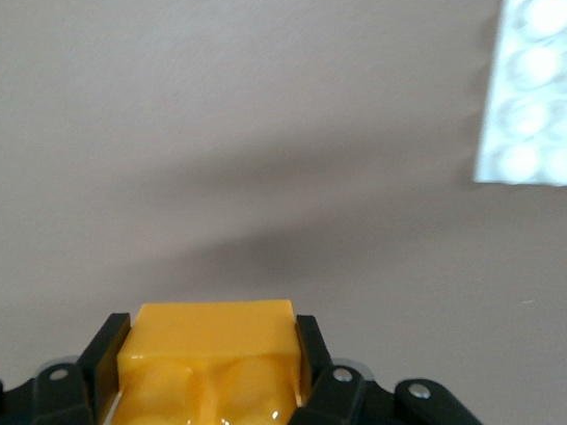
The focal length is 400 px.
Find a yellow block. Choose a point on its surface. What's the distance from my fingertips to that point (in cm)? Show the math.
Where the fingertips would meet: at (212, 332), depth ≈ 16.4 cm
Yellow block: at (198, 363), depth ≈ 13.0 cm
Ahead = object depth − fingertip depth = 13.0 − 16.4 = -3.4 cm
Right of the fingertips ≈ -0.2 cm
Down from the fingertips ≈ -0.3 cm
Straight-line distance = √(ahead² + right² + down²) = √((-3.4)² + (-0.2)² + (-0.3)²) = 3.4 cm
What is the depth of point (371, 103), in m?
0.28
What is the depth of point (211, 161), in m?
0.29
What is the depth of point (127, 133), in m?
0.28
